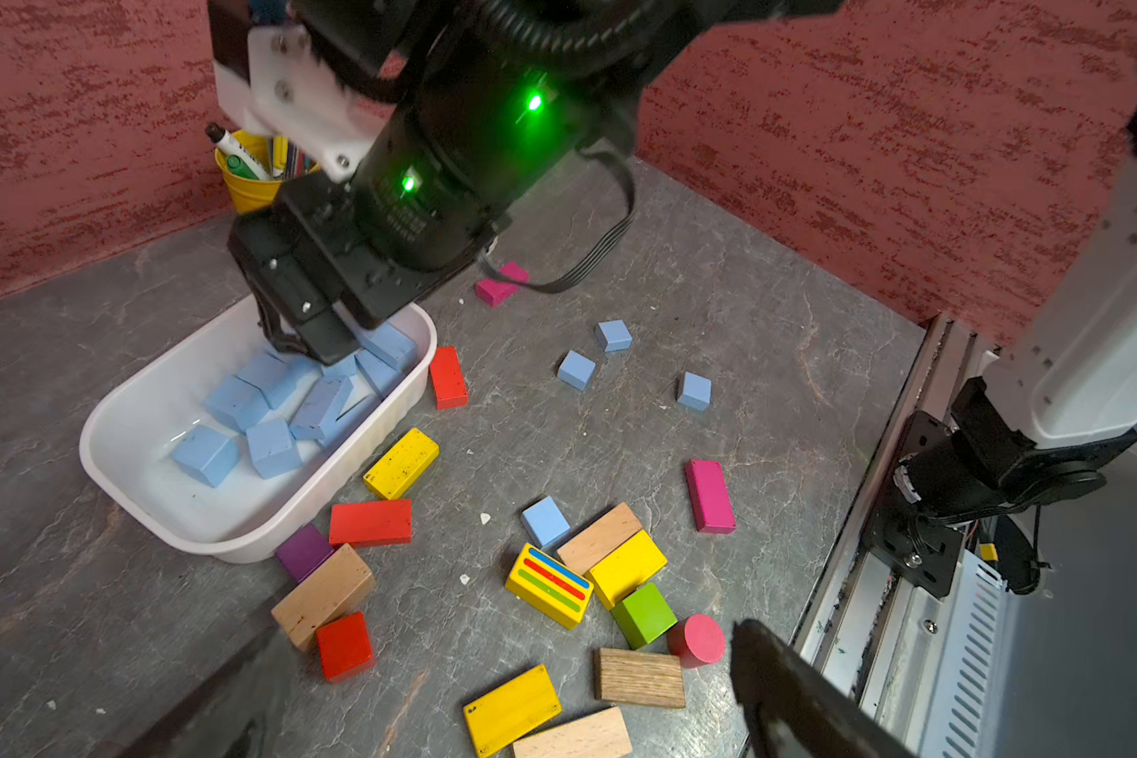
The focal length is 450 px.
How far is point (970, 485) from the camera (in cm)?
36.4
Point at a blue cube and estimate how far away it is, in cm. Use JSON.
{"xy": [205, 454], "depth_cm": 33.8}
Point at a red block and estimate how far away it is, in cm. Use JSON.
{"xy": [346, 652], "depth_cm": 28.2}
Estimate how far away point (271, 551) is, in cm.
31.5
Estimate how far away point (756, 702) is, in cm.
8.7
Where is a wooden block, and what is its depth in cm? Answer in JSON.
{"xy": [518, 704], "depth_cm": 29.1}
